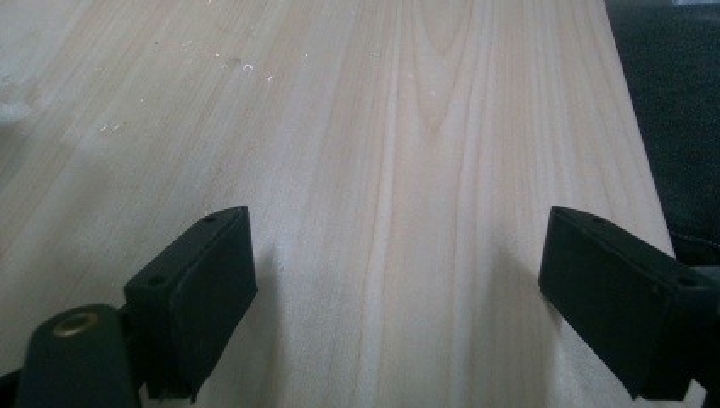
(1) distance camera pixel (284, 194)
Roughly is fine.
Solution: Approx. 12 cm.
(2) Depth estimate for pixel (534, 53), please. Roughly is fine.
Solution: Approx. 15 cm.
(3) If I drew a straight line from pixel (284, 194) to pixel (236, 211), how long would it be? Roughly is fine.
Solution: Approx. 3 cm.
(4) Camera-to-pixel (236, 211) range? Roughly is fine.
Solution: Approx. 8 cm.
(5) Range to pixel (58, 72)? Roughly is fine.
Solution: Approx. 14 cm.
(6) How far is pixel (192, 51) from me, looking through this camera? Roughly is fine.
Solution: Approx. 15 cm.
(7) Along the viewing direction, how far away is pixel (459, 208)? Roughly is fine.
Solution: Approx. 11 cm.
